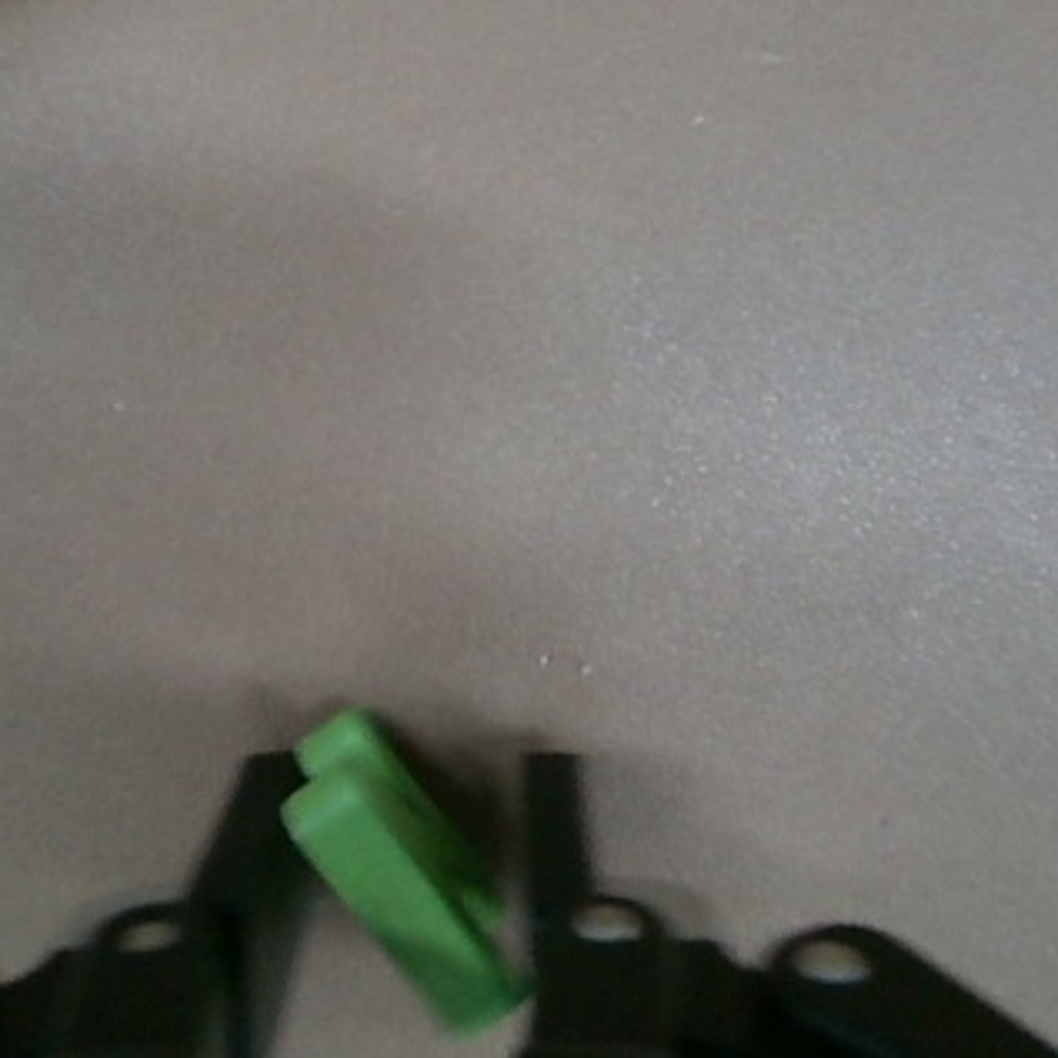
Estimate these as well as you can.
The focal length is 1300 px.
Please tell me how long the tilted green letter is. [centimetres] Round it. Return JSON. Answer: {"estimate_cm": 4}
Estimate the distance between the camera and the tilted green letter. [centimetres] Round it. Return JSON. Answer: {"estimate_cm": 14}
